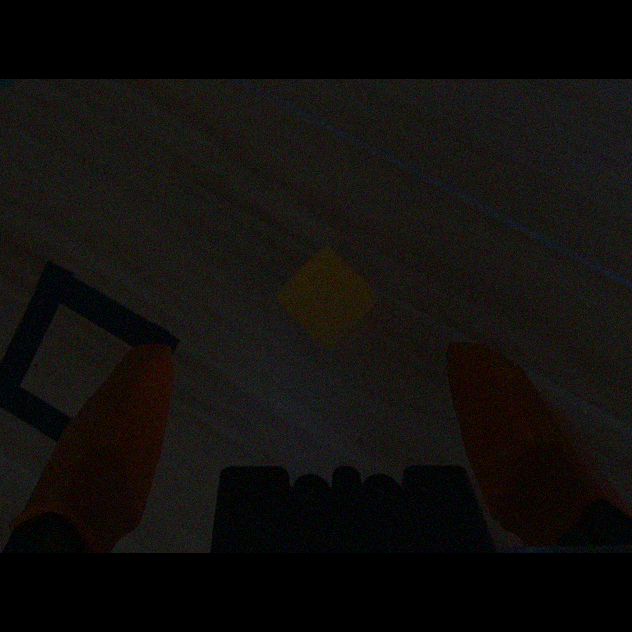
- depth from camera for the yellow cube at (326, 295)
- ~0.247 m
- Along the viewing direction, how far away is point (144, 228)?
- ~0.299 m
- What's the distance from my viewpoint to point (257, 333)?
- ~0.292 m
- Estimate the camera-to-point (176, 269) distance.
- ~0.297 m
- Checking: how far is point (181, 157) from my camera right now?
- ~0.296 m
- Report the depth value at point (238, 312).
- ~0.293 m
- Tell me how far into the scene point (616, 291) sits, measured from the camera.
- ~0.271 m
